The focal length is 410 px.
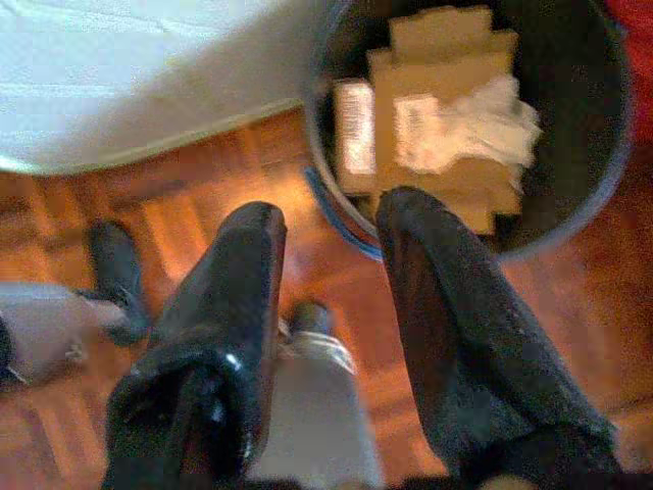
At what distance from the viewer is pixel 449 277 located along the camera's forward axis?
0.064 meters

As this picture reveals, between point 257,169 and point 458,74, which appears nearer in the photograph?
point 458,74

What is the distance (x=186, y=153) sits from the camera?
0.654 m

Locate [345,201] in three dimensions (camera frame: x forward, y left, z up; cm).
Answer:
(44.0, -2.0, 4.1)

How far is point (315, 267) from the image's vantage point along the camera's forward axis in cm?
67.7

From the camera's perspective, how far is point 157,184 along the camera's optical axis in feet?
2.160

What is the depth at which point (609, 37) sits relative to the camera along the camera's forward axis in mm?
368

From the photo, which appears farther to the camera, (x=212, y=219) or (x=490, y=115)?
(x=212, y=219)

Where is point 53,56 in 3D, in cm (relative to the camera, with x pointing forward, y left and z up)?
(38.8, 25.7, 17.3)

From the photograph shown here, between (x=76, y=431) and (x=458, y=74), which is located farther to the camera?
(x=76, y=431)

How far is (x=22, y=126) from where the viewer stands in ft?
1.650

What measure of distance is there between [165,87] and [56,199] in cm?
30.3

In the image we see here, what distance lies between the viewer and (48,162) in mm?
638

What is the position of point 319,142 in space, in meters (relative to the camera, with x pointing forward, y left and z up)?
(0.454, 0.007, 0.107)

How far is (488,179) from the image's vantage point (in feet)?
1.591

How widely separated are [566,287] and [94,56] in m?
0.734

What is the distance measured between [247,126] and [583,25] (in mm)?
452

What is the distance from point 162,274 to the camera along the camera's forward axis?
671 millimetres

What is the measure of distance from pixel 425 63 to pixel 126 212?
1.646 feet

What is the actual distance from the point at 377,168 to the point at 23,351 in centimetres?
39.4

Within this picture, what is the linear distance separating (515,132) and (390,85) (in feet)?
0.511
